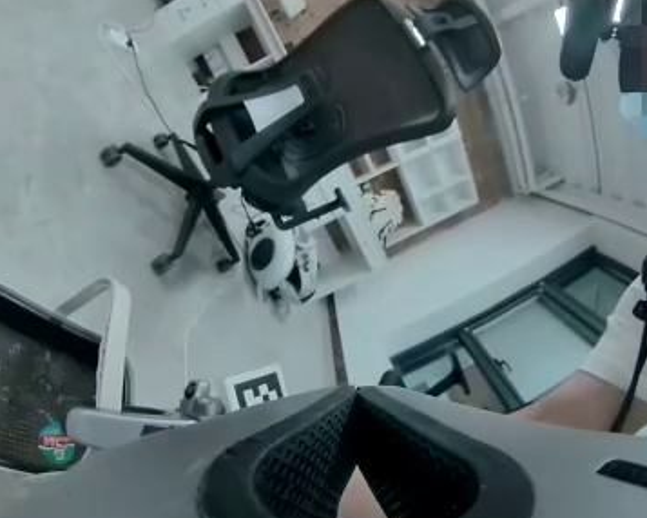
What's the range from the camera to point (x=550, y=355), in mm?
Roughly 1400 mm from the viewpoint.
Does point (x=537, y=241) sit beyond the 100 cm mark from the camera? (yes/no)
yes
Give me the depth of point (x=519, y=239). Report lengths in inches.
The depth is 77.8 in.
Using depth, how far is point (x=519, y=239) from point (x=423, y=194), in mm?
About 926 mm, straight-line.
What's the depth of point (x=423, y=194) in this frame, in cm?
Somewhere near 229.9 cm.
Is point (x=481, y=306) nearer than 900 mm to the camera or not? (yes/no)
no
